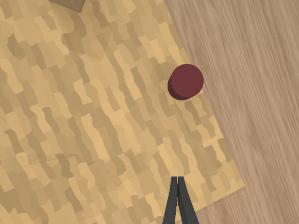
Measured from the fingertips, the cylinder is 9.8 centimeters away.
